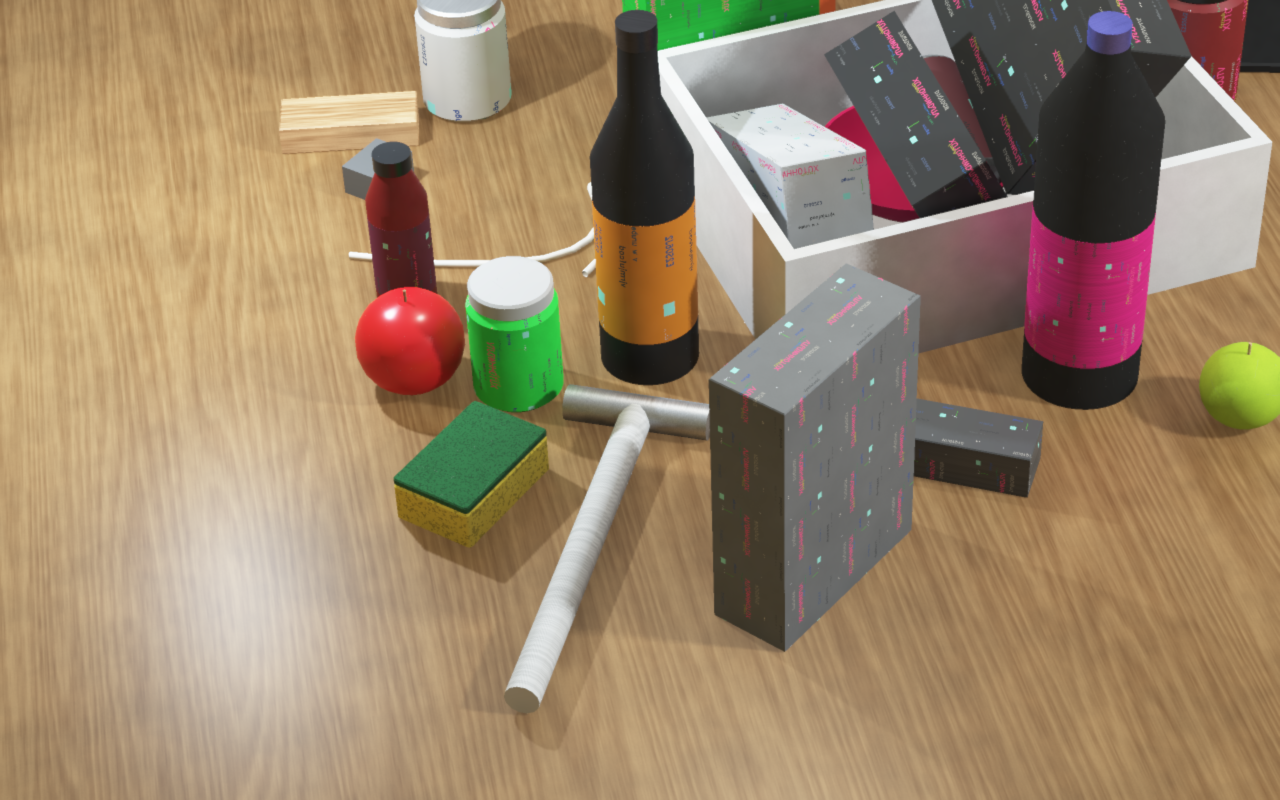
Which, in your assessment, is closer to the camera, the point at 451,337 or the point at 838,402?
the point at 838,402

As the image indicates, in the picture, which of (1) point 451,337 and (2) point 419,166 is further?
(2) point 419,166

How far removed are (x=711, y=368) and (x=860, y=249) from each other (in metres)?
0.160

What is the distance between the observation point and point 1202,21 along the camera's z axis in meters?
2.269

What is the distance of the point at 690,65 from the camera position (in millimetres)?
2244

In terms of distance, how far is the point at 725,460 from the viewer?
1.807m

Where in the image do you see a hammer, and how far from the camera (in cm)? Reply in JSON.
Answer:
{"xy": [594, 518], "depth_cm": 195.3}

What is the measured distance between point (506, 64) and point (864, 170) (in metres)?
0.424

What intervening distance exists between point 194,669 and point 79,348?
0.379m

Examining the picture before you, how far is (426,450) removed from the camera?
78.49 inches

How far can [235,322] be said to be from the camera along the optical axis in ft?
7.151

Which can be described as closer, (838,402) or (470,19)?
(838,402)

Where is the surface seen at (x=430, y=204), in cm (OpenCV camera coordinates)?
(-17.4, -16.2, 229.2)

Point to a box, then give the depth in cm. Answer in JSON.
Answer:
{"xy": [813, 454], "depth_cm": 179.7}

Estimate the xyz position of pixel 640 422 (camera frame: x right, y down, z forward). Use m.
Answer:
(0.000, 0.017, 2.034)

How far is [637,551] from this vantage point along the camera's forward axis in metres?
1.962

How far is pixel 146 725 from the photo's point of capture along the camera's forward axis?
1.849 metres

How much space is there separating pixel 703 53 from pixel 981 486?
46.5 centimetres

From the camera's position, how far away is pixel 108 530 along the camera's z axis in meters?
1.998
